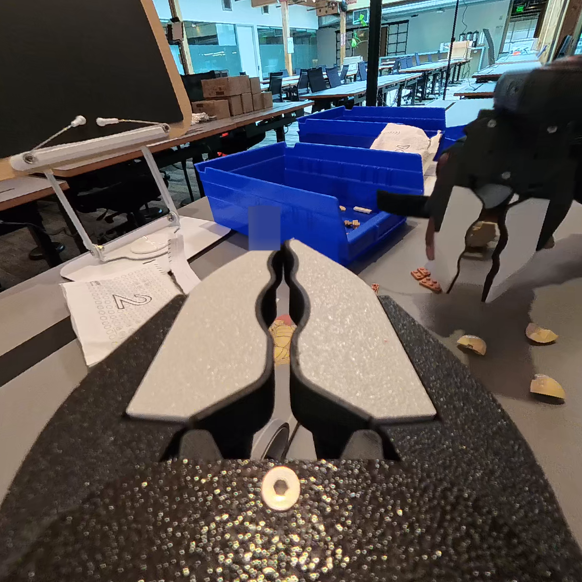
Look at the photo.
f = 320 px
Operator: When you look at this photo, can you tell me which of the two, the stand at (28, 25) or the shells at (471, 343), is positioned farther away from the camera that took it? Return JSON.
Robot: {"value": "stand"}
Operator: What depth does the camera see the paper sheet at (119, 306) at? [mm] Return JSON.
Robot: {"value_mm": 349}
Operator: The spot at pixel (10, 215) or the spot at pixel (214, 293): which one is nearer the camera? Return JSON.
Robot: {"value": "spot at pixel (214, 293)"}
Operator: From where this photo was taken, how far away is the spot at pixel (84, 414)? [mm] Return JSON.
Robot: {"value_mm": 64}
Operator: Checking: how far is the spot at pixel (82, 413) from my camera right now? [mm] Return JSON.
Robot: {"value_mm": 64}
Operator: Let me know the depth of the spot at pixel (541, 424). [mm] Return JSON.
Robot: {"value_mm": 232}
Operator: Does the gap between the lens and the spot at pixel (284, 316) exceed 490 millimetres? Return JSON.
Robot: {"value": false}
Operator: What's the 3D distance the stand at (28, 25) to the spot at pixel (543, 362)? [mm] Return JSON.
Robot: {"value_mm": 647}
